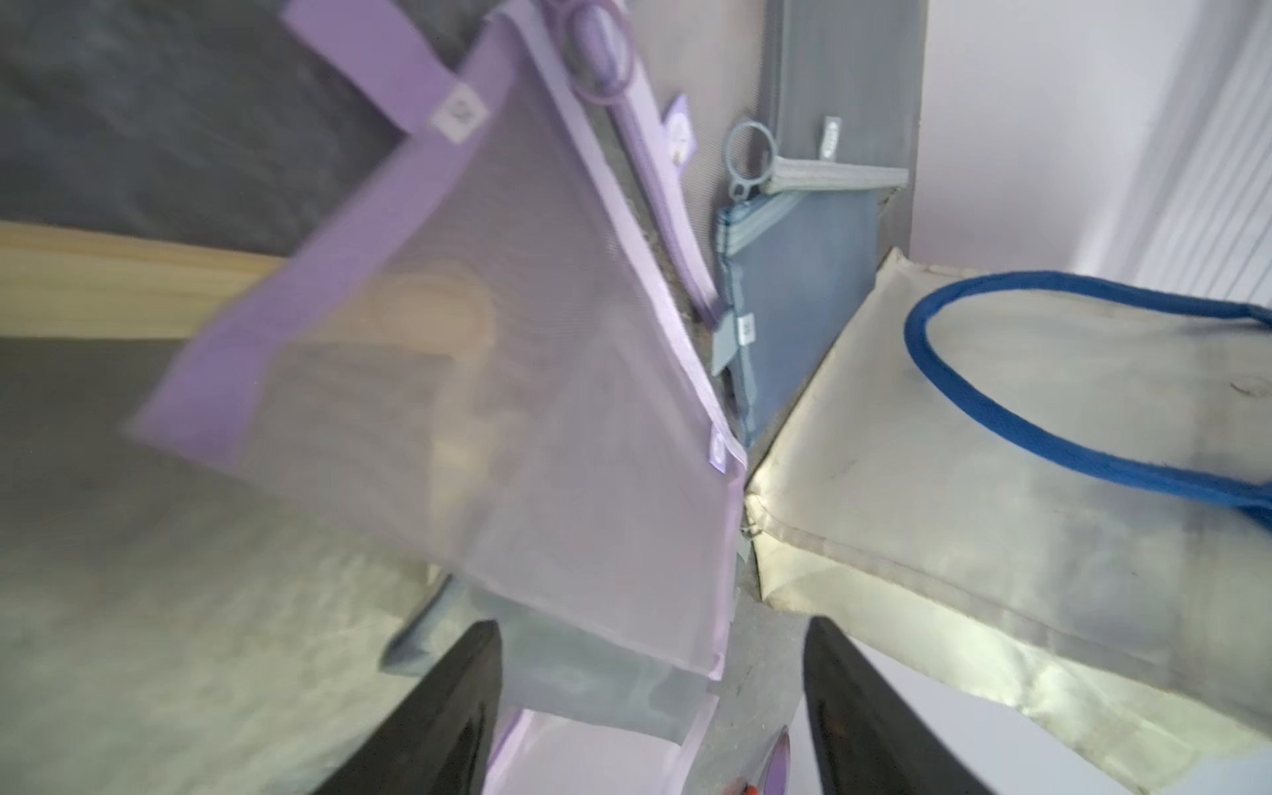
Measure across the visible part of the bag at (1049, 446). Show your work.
Physical size ~ 26.2 cm
Endpoints: (989, 698), (1086, 296)
Apparent size = sqrt((1086 - 989)**2 + (698 - 296)**2) = 414 px
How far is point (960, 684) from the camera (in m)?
0.311
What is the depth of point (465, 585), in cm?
14.3
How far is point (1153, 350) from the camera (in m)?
0.264
